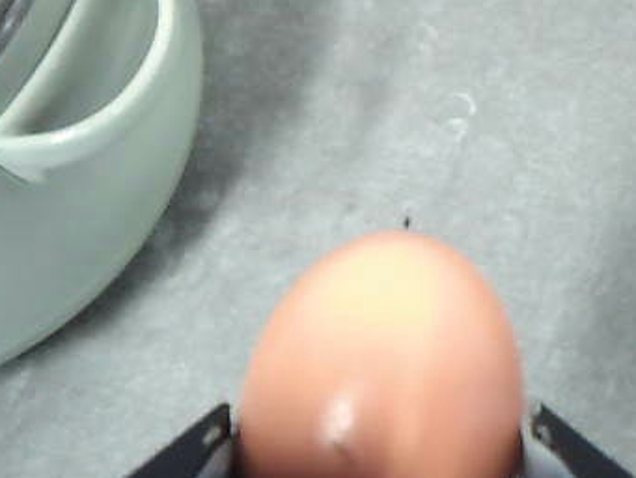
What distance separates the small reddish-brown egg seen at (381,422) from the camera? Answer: Looks like 4.1 inches.
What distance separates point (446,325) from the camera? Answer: Looks like 4.4 inches.
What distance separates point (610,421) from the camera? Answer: Looks like 11.4 inches.
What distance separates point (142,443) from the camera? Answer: Looks like 12.7 inches.
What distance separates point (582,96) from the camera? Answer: Looks like 13.3 inches.
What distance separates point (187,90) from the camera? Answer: Looks like 12.5 inches.
